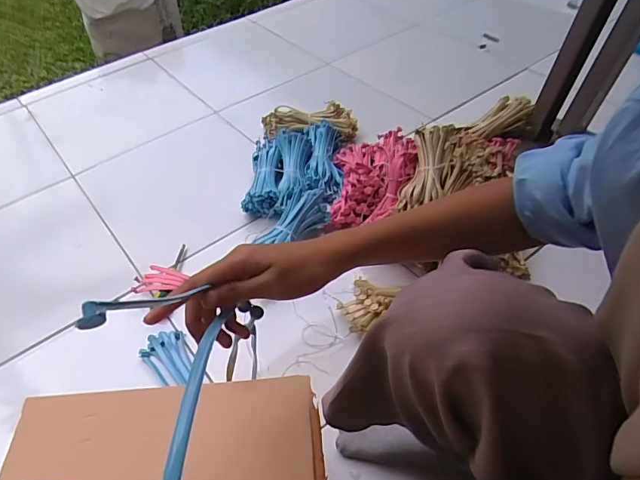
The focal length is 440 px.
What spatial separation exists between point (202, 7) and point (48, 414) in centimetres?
193.9

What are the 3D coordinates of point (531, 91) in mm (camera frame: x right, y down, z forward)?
(559, -395, 1240)

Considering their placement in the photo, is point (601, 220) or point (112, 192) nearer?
point (601, 220)

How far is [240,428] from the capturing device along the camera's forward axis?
0.382m

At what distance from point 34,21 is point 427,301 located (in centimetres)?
241.6

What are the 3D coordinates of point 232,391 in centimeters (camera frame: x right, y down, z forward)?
(-8.1, 14.0, 40.1)

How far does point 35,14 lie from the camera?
2.005 m

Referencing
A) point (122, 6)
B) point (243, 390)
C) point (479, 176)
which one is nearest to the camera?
point (243, 390)

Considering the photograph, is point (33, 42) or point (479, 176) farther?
point (33, 42)

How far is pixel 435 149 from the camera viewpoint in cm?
75.8

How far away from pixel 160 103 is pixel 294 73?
604 millimetres

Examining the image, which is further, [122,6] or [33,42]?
[33,42]

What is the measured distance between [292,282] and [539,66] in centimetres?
119.3

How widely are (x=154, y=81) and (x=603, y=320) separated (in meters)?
1.298

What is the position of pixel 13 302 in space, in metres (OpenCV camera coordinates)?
(-1.011, 0.206, 1.369)

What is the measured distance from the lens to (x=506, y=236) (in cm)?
40.0

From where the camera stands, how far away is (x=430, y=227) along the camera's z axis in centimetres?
37.6

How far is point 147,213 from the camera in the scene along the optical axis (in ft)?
3.879

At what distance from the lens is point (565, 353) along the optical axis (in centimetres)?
30.3

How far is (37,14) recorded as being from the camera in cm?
200.1

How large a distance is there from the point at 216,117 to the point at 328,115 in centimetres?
28.4

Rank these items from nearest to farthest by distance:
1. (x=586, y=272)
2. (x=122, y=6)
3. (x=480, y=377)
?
1. (x=480, y=377)
2. (x=586, y=272)
3. (x=122, y=6)

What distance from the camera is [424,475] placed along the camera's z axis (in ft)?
1.938
